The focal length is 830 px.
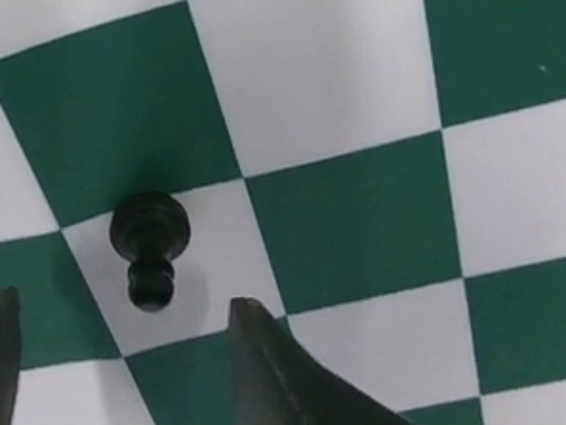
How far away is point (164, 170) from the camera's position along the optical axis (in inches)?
6.10

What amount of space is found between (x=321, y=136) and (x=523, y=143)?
0.037 meters

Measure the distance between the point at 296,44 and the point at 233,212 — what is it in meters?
0.037

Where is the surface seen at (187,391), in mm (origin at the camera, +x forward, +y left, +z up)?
(190, 22, -41)

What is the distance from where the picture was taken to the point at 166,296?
0.500ft

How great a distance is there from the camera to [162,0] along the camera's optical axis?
0.136 m

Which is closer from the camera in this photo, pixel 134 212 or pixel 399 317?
pixel 134 212

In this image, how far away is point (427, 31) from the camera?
144mm

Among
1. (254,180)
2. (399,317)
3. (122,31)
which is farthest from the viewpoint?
(399,317)

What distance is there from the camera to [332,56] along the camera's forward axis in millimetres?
145

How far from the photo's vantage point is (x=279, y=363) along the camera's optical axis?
106mm

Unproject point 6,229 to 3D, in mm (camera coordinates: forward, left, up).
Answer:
(159, 55, -3)

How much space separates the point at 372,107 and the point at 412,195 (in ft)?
0.071

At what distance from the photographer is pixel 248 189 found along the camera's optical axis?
15.9 cm

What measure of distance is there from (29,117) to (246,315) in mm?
54

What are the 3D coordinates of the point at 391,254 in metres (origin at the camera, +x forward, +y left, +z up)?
(0.172, -0.021, -0.008)

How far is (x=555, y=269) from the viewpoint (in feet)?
0.586

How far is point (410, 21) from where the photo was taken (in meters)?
0.143

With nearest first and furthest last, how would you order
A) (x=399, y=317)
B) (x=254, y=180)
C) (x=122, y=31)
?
(x=122, y=31), (x=254, y=180), (x=399, y=317)

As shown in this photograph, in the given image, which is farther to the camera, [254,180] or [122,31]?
[254,180]

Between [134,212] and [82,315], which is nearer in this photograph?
[134,212]

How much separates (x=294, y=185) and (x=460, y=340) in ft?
0.185

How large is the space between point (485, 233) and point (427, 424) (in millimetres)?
57
